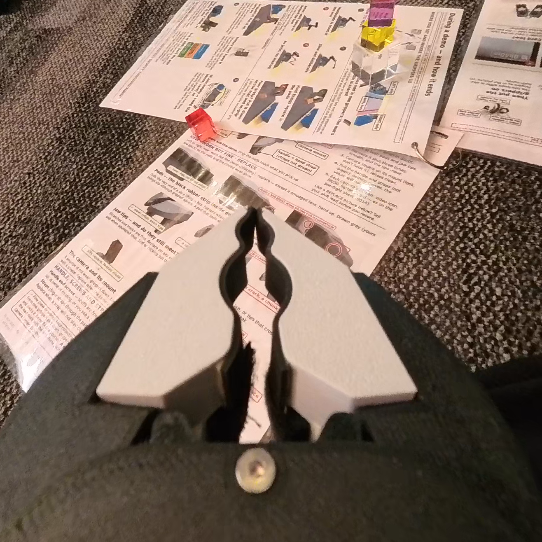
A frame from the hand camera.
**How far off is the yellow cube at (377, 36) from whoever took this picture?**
0.341 m.

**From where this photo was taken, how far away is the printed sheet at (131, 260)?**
0.336 m.

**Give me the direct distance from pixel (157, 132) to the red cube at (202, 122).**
0.076 m.

